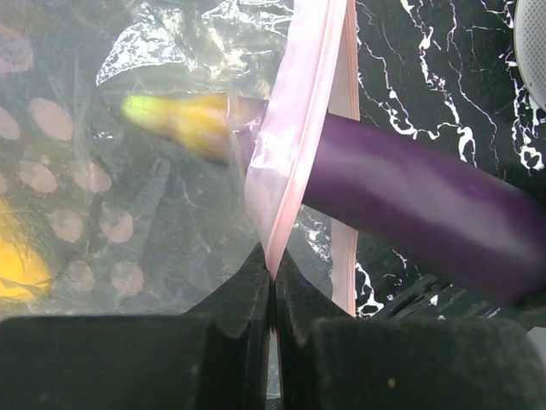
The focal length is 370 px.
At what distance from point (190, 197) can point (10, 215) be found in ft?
0.450

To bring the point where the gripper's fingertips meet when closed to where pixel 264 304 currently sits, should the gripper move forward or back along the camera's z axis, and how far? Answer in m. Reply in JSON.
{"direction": "back", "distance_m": 0.057}

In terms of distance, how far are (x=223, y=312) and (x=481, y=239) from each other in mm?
98

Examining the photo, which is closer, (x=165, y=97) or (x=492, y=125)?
(x=165, y=97)

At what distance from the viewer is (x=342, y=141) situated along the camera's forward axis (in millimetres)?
124

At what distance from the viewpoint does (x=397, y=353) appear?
3.1 cm

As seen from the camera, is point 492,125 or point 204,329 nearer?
point 204,329

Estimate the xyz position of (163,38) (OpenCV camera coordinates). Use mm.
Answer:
(-84, -126, 282)

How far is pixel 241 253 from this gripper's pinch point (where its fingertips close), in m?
0.184

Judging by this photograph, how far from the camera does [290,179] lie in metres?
0.110

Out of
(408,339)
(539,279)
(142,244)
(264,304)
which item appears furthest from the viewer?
(142,244)

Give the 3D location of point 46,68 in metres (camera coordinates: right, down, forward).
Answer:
(-0.164, -0.098, 0.267)

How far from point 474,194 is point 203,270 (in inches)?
9.71

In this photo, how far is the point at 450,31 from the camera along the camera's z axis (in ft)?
1.115

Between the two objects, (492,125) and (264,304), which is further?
(492,125)

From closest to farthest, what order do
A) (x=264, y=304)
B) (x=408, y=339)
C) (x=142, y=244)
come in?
1. (x=408, y=339)
2. (x=264, y=304)
3. (x=142, y=244)

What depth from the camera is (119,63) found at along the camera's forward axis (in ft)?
0.912

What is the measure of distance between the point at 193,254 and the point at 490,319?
306mm

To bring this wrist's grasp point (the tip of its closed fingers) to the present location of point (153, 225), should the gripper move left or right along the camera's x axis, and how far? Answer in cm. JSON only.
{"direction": "left", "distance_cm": 10.1}

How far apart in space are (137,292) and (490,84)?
38.7 centimetres

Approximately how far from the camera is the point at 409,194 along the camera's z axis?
125mm

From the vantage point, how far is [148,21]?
0.278 m

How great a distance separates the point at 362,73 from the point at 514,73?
0.168m

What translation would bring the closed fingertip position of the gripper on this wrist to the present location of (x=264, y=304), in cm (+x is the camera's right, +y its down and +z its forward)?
(-0.2, 0.7, -5.4)

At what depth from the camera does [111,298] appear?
316mm

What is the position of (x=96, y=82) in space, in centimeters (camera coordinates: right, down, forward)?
(-13.3, -9.2, 27.8)

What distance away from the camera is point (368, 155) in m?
0.125
